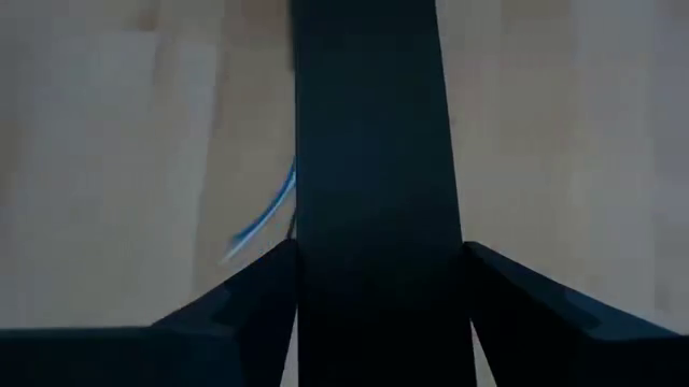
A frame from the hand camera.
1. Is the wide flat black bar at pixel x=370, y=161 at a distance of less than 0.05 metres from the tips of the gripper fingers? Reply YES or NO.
YES
